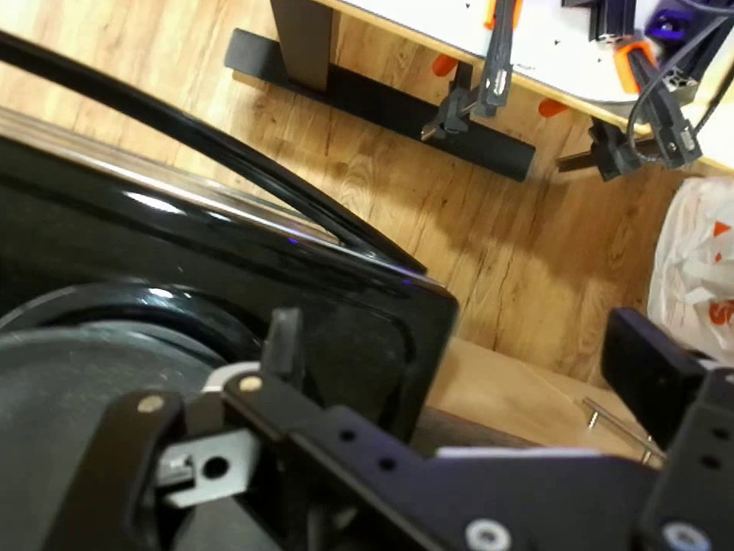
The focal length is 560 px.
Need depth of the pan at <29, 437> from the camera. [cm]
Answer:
approximately 31.9 cm
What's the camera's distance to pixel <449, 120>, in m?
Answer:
approximately 0.535 m
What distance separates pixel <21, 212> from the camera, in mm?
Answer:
approximately 344 mm
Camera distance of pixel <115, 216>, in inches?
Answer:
approximately 13.7 in
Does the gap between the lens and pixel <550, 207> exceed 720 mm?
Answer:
yes
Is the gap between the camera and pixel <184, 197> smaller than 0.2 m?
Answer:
no
